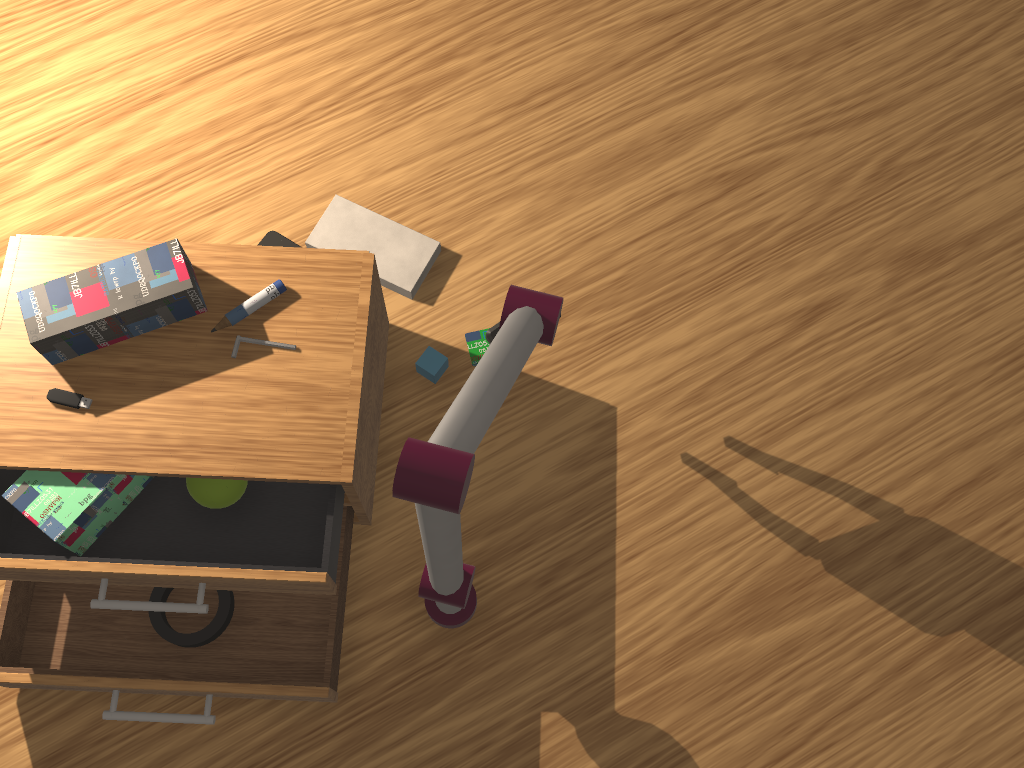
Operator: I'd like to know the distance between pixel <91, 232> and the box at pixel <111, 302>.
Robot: 0.42 m.
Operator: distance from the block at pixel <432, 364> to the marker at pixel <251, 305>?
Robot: 0.30 m.
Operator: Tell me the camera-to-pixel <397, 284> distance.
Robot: 1.58 m.
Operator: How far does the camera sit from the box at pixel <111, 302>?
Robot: 1.27 m.
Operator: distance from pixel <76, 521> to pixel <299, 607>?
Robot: 0.31 m.
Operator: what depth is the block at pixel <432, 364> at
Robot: 1.53 m.
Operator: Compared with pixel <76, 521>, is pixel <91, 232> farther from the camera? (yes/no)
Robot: Yes.
